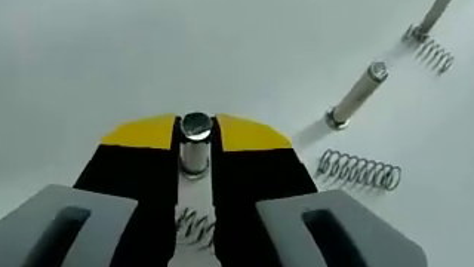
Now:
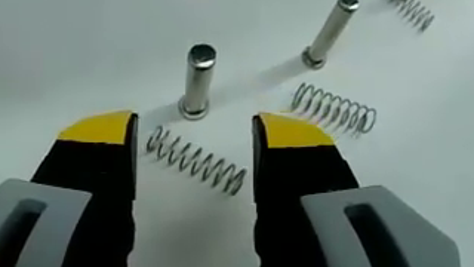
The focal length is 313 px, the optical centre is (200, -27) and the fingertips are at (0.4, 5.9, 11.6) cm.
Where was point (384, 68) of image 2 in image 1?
[406, 122]
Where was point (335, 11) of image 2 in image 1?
[363, 79]
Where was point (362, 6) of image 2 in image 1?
[389, 69]
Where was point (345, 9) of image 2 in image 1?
[375, 78]
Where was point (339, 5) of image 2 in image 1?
[369, 73]
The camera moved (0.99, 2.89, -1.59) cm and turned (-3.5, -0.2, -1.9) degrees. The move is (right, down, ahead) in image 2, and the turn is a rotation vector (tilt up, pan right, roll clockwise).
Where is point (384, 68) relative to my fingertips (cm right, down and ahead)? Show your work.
In image 1: (406, 122)
Lens distortion: too large to triangulate
Depth by eye ≈ 18.6 cm
Right of the camera ≈ 13.0 cm
Down from the camera ≈ 6.8 cm
From the fingertips = (right, down, depth) − fingertips = (13.0, 6.8, 18.6) − (0.4, 5.9, 11.6) = (12.6, 0.9, 7.0) cm
If I closed now, would that point be between the fingertips? no
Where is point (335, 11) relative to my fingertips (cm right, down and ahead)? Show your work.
In image 1: (363, 79)
Lens distortion: too large to triangulate
Depth by eye ≈ 15.7 cm
Right of the camera ≈ 7.3 cm
Down from the camera ≈ 2.1 cm
From the fingertips = (right, down, depth) − fingertips = (7.3, 2.1, 15.7) − (0.4, 5.9, 11.6) = (6.9, -3.8, 4.1) cm
If I closed now, would that point be between the fingertips? no
